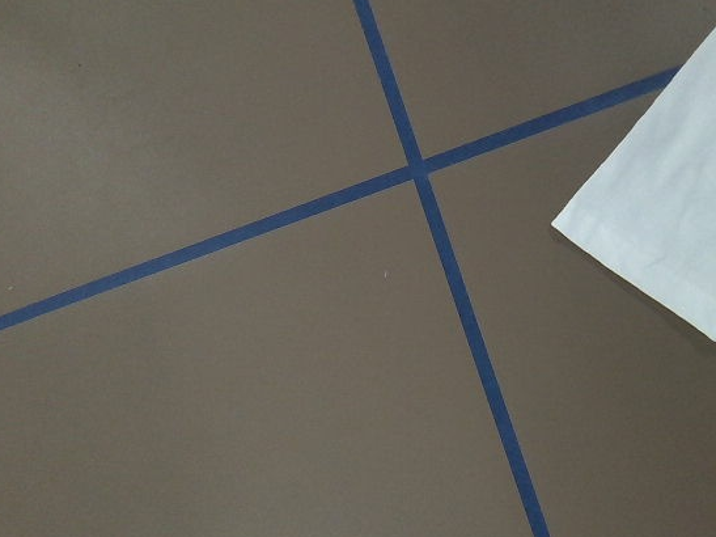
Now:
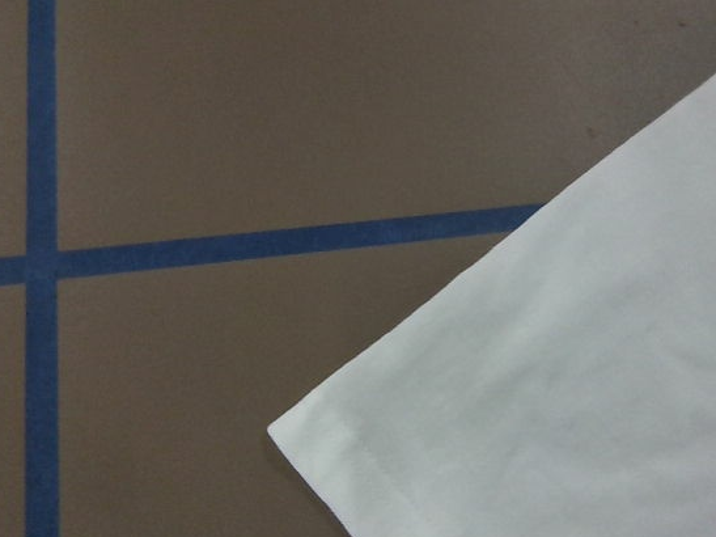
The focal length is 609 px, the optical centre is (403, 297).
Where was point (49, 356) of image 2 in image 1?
[436, 211]
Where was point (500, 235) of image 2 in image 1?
[658, 91]
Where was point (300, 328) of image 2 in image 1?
[555, 170]
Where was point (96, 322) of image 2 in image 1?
[453, 190]
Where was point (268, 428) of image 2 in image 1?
[552, 223]
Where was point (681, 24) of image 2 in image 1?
out of view
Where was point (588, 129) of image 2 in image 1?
[703, 9]
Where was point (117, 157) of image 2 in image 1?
[437, 102]
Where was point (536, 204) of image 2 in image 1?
[677, 67]
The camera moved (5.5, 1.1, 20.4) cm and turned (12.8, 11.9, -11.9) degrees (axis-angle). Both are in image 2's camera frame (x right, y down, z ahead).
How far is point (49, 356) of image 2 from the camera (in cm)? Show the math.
Match in image 1: (436, 211)
Lens distortion: small
Without the rotation = (436, 211) rotated by (-12.8, -11.9, 11.9) degrees = (312, 343)
Disparity in x = 312 − 49 = 263 px
Pixels from centre = 312 − 403 = -91 px
Depth = (focal length × move right − pixels from centre × move ahead) / disparity = (609 × 5.5 − (-91) × 20.4) / 263 = (3349.5 − (-1856.4)) / 263 = 5205.9 / 263 = 19.8 cm
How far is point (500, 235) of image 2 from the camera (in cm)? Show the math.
Match in image 1: (658, 91)
Lens distortion: small
Without the rotation = (658, 91) rotated by (-12.8, -11.9, 11.9) degrees = (532, 280)
Disparity in y = 280 − 235 = 45 px
Pixels from centre = 280 − 297 = -17 px
Depth = (focal length × move down − pixels from centre × move ahead) / disparity = (609 × 1.1 − (-17) × 20.4) / 45 = (669.9 − (-346.8)) / 45 = 1016.7 / 45 = 22.6 cm
